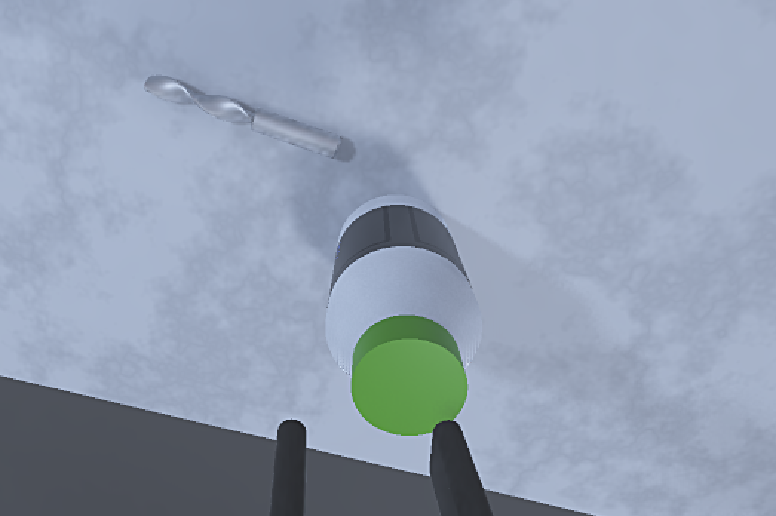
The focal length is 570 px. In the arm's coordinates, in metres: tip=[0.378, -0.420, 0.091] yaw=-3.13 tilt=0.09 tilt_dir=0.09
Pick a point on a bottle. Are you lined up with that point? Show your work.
Bottle: pixel (402, 316)
Spot straight below the gripper: (369, 318)
Offset right in the image: about 0.008 m
Offset up in the image: about 0.004 m
Image right, in the arm's axes = (cos(yaw), sin(yaw)) = (cos(-3.13), sin(-3.13)) = (-1.000, -0.012)
Image up, in the arm's axes = (-sin(yaw), cos(yaw)) = (0.012, -1.000)
Move = offset right * image right + offset up * image up = 0.008 * (-1.000, -0.012) + 0.004 * (0.012, -1.000) = (-0.008, -0.004) m
Goal = tip + move = (0.378, -0.420) + (-0.008, -0.004) = (0.370, -0.424) m
Distance to move = sqrt((-0.008)^2 + (-0.004)^2) = 0.009 m
Lined up (within 0.02 m)? 0.009 < 0.02, so yes
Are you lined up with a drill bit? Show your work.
Drill bit: pixel (257, 119)
Spot straight below the gripper: (369, 318)
Offset right in the image: about -0.044 m
Offset up in the image: about 0.044 m
Image right, in the arm's axes = (cos(yaw), sin(yaw)) = (cos(-3.13), sin(-3.13)) = (-1.000, -0.012)
Image up, in the arm's axes = (-sin(yaw), cos(yaw)) = (0.012, -1.000)
Move = offset right * image right + offset up * image up = -0.044 * (-1.000, -0.012) + 0.044 * (0.012, -1.000) = (0.045, -0.043) m
Goal = tip + move = (0.378, -0.420) + (0.045, -0.043) = (0.423, -0.463) m
Distance to move = sqrt(0.045^2 + (-0.043)^2) = 0.062 m
Lined up (within 0.02 m)? 0.062 >= 0.02, so no
